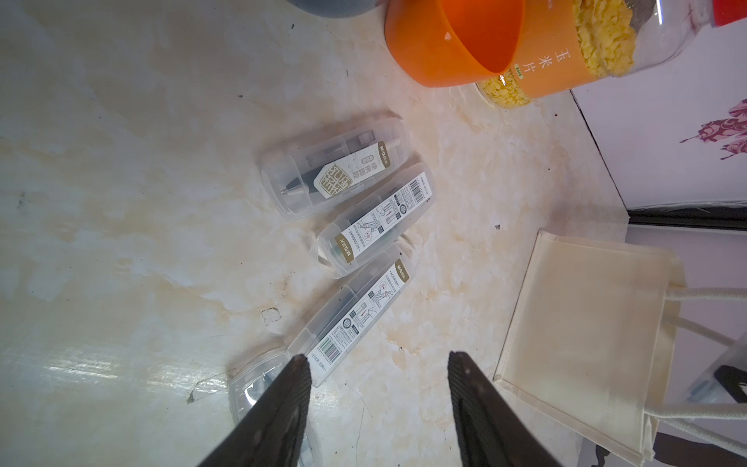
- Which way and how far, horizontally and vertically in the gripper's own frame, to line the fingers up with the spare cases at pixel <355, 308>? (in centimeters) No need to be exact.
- Move the gripper 2 cm to the left and 7 cm down.
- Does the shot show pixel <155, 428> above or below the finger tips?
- Pixel <155, 428> appears below the finger tips in the shot.
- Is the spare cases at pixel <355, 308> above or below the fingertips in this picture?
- The spare cases at pixel <355, 308> appears above the fingertips in the picture.
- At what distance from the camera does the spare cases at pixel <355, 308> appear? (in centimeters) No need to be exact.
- 22 cm or so.
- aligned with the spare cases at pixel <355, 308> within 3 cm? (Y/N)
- N
